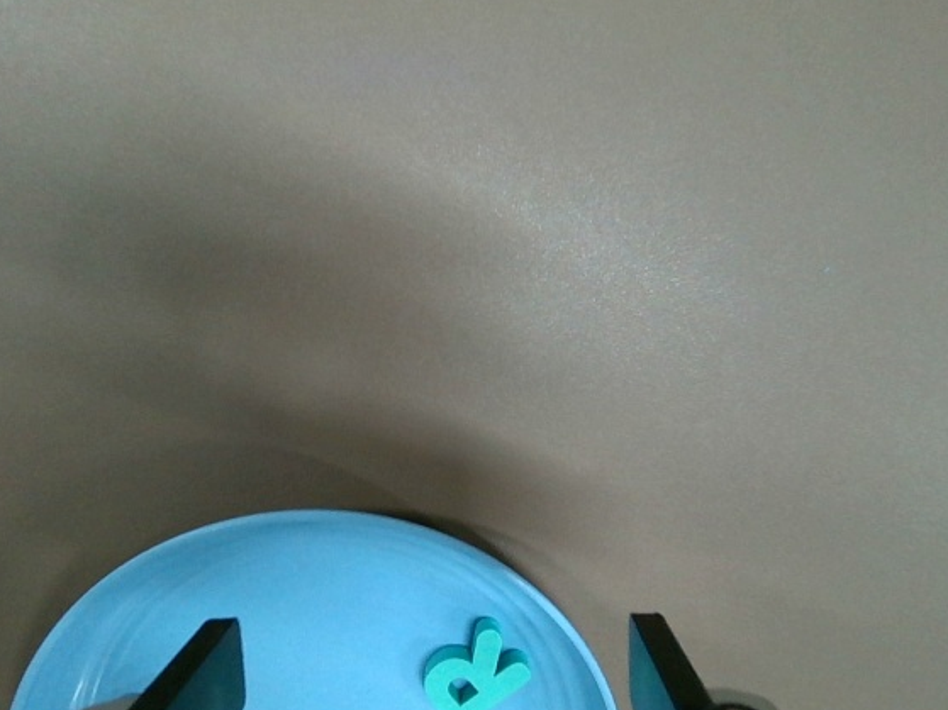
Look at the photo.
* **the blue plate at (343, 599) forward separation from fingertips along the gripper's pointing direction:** 54 mm
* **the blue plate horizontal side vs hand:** Left
